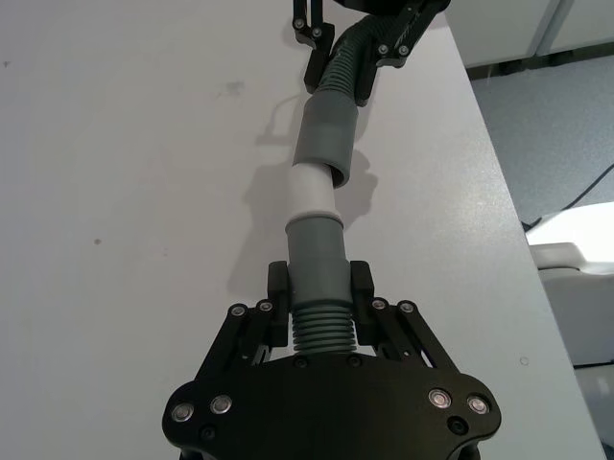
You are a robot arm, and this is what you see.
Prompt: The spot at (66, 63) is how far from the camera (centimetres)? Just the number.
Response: 42.2

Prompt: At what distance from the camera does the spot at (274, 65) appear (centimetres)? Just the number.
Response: 40.8

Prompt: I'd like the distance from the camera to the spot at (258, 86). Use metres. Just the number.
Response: 0.389

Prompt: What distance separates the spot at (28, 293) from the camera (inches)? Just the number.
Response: 10.4

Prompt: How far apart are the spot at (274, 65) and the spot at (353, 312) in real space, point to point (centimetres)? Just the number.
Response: 33.0

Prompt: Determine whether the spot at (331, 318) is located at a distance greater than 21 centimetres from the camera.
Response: No.

